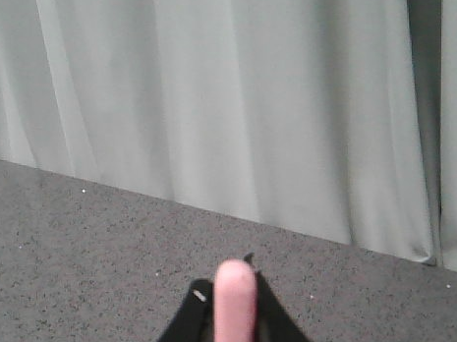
(1) What's the distance between the gripper's fingertips and the pink chopstick near (235, 331)?
A. 2.9 cm
B. 4.1 cm
Solution: A
